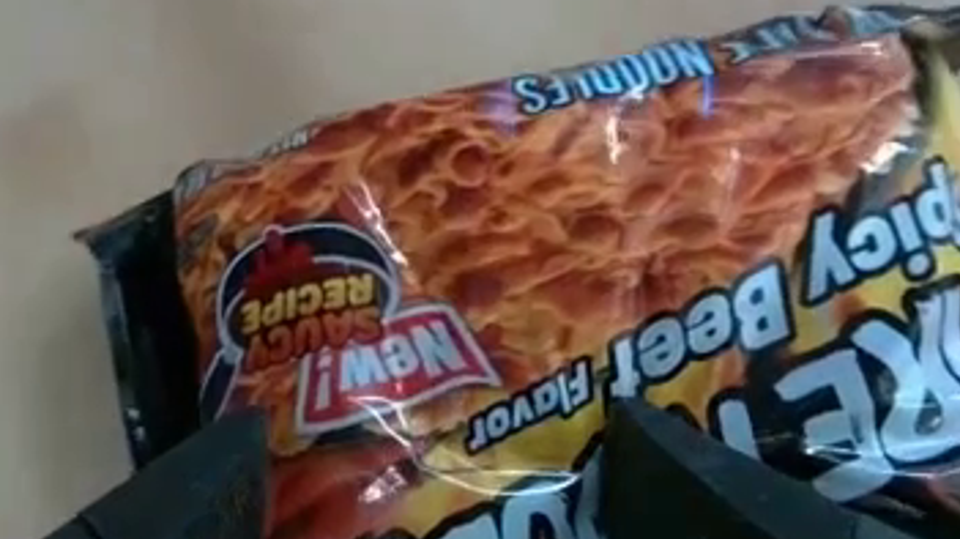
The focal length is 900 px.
Question: Next target the packet at (655, 335): what gripper-frame move gets the fingertips there? No need to be exact.
Answer: The packet at (655, 335) is 2cm to the right, 2cm up and 0cm back.

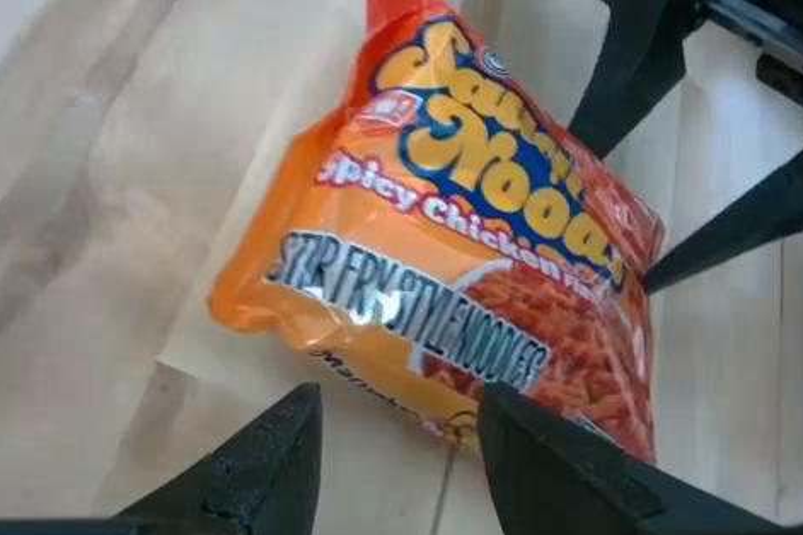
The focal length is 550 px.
Question: Next target the orange packet at (467, 254): what gripper-frame move gets the fingertips there? No need to be exact.
Answer: The orange packet at (467, 254) is 2cm to the right, 2cm up and 3cm forward.

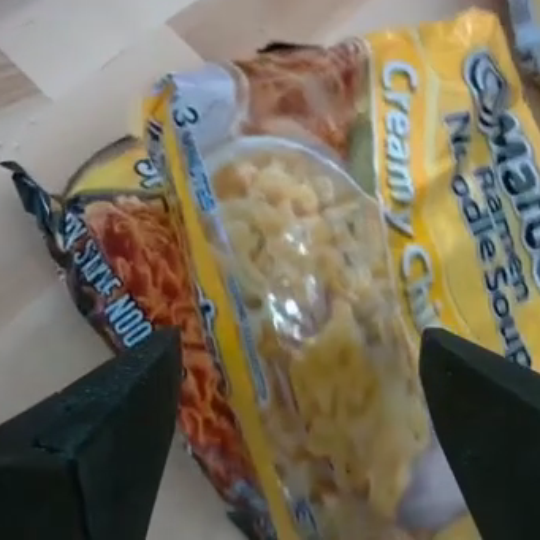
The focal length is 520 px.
Question: Next target the dark packet at (113, 271): what gripper-frame move gets the fingertips there? No need to be exact.
Answer: The dark packet at (113, 271) is 4cm to the left, 1cm up and 2cm forward.

